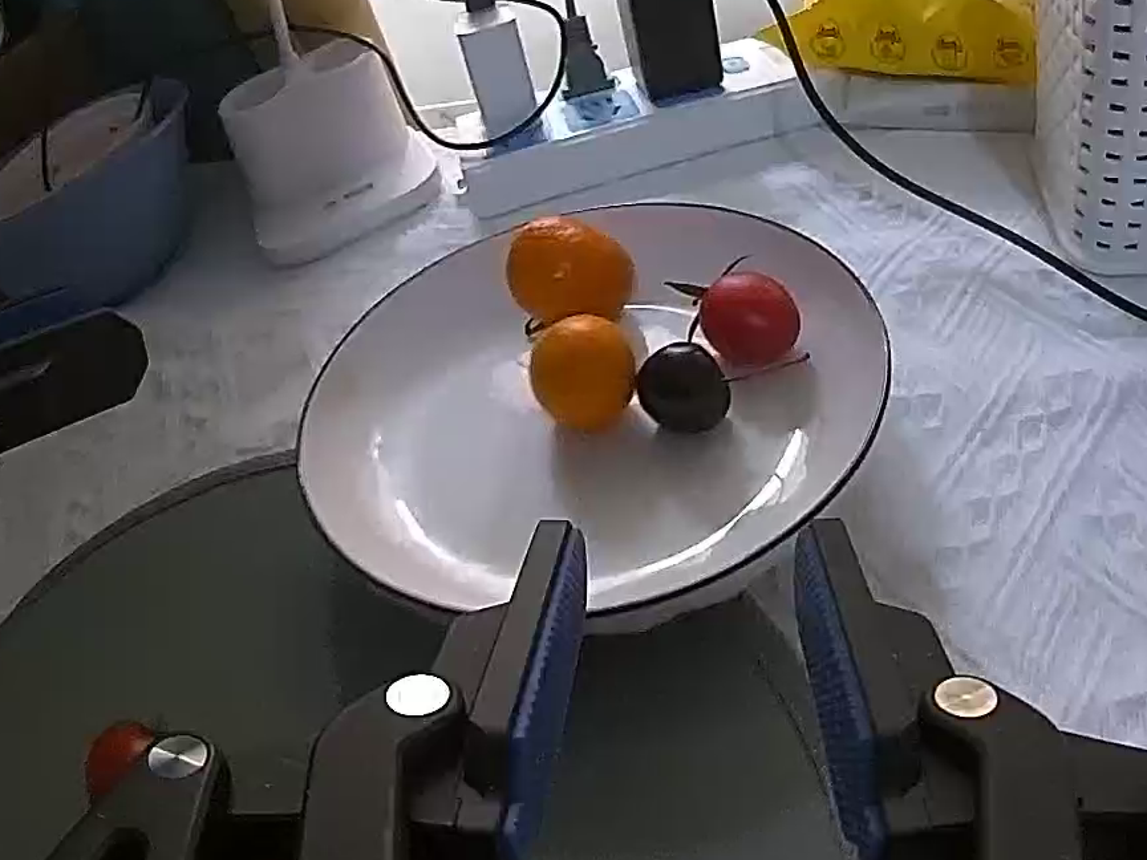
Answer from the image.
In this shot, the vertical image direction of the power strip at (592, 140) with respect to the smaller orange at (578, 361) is up.
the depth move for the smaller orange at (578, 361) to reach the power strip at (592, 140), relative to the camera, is farther
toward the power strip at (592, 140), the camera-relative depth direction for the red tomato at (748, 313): farther
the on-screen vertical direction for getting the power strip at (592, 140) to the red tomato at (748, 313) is down
